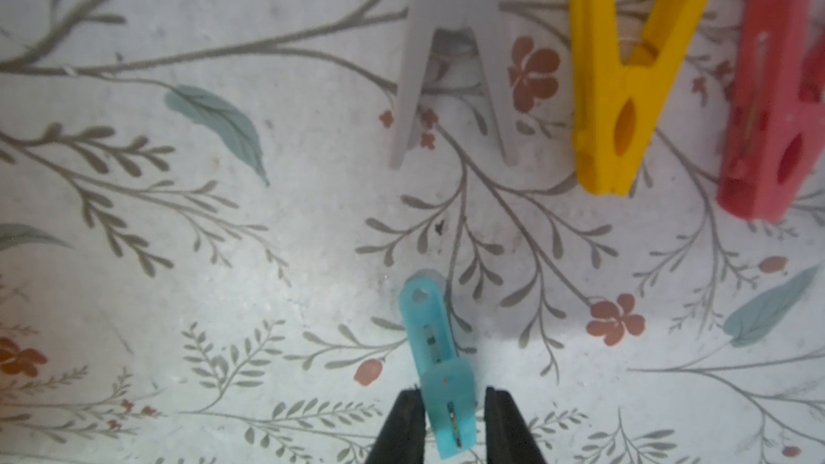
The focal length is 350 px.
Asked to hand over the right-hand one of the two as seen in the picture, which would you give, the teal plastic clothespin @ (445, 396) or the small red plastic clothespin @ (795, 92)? the small red plastic clothespin
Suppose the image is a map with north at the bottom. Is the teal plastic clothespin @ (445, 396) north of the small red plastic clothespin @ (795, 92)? yes
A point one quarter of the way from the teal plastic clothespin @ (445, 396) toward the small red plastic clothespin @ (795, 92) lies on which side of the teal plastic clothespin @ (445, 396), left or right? right
